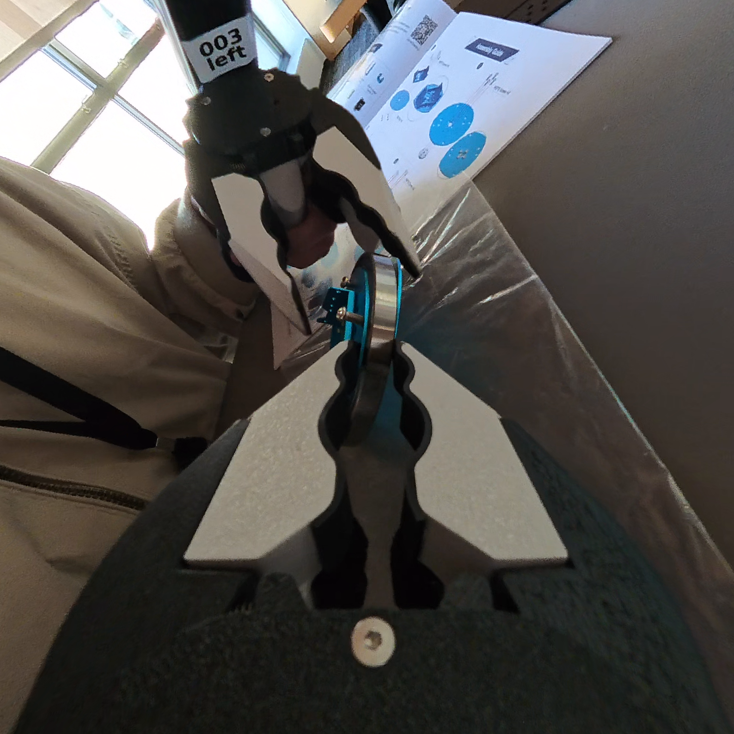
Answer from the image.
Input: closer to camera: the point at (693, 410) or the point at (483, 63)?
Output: The point at (693, 410).
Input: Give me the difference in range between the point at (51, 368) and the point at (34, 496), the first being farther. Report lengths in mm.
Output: About 37 mm.
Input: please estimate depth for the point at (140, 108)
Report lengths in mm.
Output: About 2465 mm.
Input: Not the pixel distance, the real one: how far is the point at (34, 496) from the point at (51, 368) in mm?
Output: About 89 mm.
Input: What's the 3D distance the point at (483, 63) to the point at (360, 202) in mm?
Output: About 172 mm.
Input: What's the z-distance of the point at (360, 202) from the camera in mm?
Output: About 211 mm.
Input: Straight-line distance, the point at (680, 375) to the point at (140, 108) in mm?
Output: About 3216 mm.
